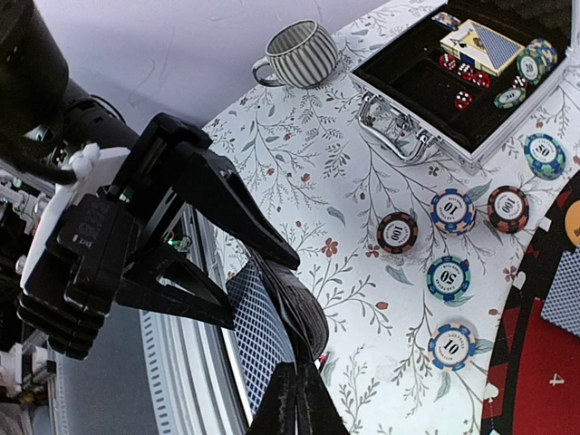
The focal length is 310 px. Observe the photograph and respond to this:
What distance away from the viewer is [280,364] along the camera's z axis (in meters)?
0.09

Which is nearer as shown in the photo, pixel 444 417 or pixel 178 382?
pixel 444 417

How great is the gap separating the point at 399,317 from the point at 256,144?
1.012 ft

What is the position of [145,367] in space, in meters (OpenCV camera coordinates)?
(-0.207, 0.214, 0.369)

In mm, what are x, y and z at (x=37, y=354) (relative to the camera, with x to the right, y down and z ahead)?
(-646, 353, 546)

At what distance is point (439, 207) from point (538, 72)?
19.9cm

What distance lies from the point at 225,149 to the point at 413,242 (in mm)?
326

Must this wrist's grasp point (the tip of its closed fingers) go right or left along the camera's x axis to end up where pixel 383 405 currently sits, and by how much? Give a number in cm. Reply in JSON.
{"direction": "right", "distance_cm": 7.7}

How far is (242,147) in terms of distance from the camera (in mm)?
457

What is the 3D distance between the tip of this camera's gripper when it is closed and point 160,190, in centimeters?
10.1

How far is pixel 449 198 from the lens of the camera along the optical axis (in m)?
0.25

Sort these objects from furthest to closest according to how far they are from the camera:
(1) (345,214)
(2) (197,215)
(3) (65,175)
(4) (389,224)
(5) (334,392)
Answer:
(2) (197,215) > (1) (345,214) > (4) (389,224) > (5) (334,392) > (3) (65,175)

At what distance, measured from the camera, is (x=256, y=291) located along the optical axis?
15.7cm

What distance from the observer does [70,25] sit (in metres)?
0.37

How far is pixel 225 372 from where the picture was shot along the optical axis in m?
0.32

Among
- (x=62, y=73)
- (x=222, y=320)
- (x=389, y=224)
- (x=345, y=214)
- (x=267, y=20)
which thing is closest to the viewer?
(x=62, y=73)

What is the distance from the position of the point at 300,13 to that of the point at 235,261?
1.503ft

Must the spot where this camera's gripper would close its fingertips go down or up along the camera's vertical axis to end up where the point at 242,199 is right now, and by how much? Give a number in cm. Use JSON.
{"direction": "up", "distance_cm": 6.1}

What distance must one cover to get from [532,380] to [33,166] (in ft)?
1.05

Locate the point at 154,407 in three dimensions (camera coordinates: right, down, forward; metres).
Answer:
(-0.183, 0.256, 0.332)

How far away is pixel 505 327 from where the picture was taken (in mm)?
197

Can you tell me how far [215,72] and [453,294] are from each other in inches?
21.01

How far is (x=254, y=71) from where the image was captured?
420 millimetres

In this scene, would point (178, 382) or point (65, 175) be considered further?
point (178, 382)

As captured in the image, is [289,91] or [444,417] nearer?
[444,417]

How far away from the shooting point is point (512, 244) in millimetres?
222

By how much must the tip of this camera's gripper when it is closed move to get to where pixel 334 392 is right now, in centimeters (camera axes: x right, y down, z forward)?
(3.8, 10.7, 15.4)
